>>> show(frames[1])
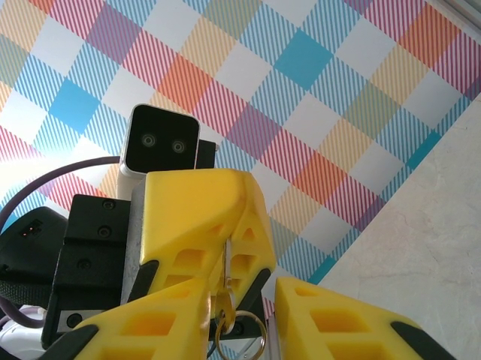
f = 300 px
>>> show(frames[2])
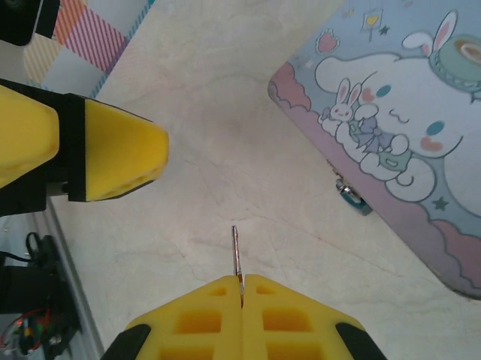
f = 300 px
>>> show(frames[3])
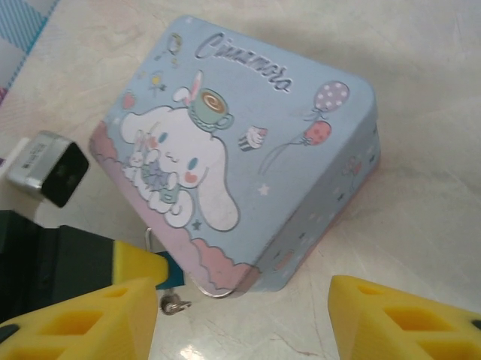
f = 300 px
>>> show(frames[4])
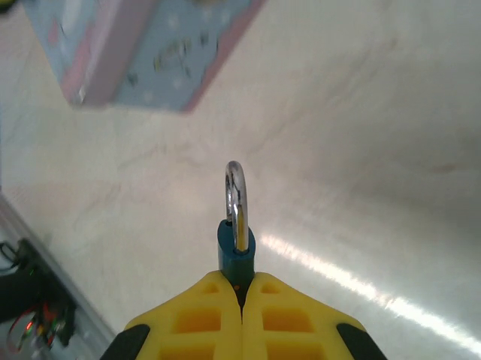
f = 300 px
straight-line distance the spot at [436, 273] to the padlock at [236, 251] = 8.7 centimetres.
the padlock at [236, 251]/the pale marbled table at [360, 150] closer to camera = The padlock.
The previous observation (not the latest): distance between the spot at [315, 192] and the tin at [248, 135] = 4.7 centimetres.
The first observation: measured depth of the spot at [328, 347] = 5.7 centimetres.
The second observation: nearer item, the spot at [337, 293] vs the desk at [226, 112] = The spot at [337, 293].
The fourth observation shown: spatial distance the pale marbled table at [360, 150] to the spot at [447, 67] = 4.3 centimetres.
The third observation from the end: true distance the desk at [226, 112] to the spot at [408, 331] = 26.4 centimetres.
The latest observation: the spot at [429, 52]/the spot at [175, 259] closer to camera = The spot at [429, 52].
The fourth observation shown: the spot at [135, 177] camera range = 25.2 centimetres.
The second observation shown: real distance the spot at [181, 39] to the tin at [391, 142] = 40.1 centimetres.
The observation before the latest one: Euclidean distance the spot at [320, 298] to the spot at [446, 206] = 9.3 centimetres.
